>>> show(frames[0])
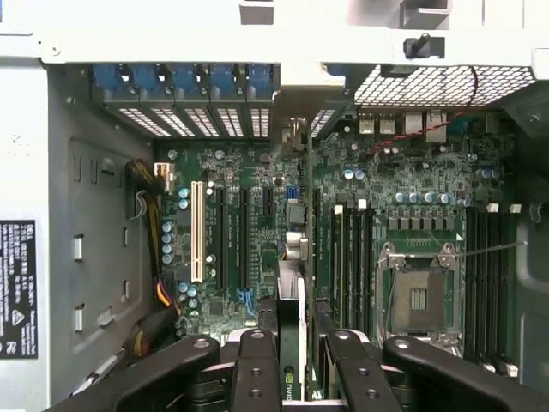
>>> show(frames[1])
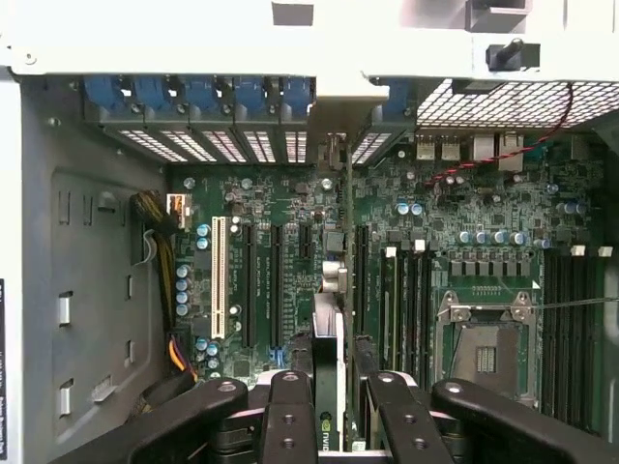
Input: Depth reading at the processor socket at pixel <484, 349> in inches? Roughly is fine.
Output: ~11 in.
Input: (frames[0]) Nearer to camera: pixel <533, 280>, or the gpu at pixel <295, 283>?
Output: The gpu at pixel <295, 283>.
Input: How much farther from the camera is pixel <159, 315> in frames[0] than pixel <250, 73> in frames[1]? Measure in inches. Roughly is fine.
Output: 4 in.
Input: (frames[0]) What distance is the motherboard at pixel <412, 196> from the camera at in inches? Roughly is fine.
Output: ~12 in.
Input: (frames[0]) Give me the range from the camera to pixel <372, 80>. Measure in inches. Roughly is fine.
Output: ~8 in.
